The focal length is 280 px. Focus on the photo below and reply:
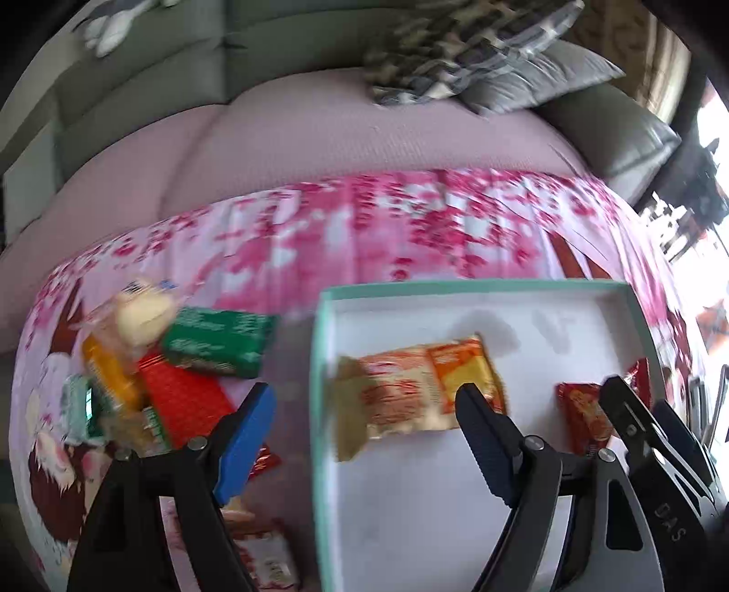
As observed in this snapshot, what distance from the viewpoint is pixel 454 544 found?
12.4 cm

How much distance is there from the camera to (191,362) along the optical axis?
0.521 ft

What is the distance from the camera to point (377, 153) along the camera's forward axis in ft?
0.985

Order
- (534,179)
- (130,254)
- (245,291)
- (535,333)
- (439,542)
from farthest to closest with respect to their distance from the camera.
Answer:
(534,179) → (130,254) → (245,291) → (535,333) → (439,542)

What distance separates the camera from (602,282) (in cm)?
17.9

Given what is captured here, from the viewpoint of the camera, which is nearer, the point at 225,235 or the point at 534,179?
the point at 225,235

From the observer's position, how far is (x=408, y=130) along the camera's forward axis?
31.5 centimetres

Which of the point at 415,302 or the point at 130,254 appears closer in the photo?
the point at 415,302

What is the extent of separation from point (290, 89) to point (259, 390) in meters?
0.615

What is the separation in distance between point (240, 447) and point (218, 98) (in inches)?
35.54

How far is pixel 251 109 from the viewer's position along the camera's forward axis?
0.406 metres

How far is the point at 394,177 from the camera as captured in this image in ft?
0.919

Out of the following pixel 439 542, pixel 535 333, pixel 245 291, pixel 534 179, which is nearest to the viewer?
pixel 439 542

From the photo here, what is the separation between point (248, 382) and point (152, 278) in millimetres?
162

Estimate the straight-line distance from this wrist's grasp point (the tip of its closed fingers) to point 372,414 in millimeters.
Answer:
17

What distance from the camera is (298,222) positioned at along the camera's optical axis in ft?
0.808

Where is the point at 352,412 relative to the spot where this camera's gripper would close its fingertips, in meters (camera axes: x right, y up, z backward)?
(-0.005, -0.018, -0.012)

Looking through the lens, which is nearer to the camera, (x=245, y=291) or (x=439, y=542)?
(x=439, y=542)

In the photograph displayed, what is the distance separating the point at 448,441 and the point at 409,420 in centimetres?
4.8

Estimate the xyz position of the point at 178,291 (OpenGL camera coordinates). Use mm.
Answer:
(-168, 20, -214)

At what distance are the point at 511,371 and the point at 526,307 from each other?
2.22 inches

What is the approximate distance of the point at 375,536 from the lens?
0.130 meters

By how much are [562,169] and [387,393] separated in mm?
451

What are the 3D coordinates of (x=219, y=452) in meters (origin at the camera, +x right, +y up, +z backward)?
(-0.042, -0.041, -0.067)

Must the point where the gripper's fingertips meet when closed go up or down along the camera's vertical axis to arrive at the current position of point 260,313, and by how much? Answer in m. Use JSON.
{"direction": "up", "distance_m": 0.035}

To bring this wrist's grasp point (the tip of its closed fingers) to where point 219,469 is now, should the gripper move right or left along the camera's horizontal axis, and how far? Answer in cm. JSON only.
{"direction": "left", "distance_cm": 4.0}

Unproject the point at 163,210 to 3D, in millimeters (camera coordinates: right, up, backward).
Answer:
(-305, 158, -325)
